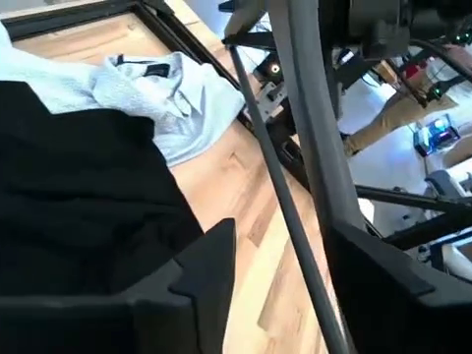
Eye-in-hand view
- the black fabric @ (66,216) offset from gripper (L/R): 20 centimeters left
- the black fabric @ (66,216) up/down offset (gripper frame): 8 centimeters down
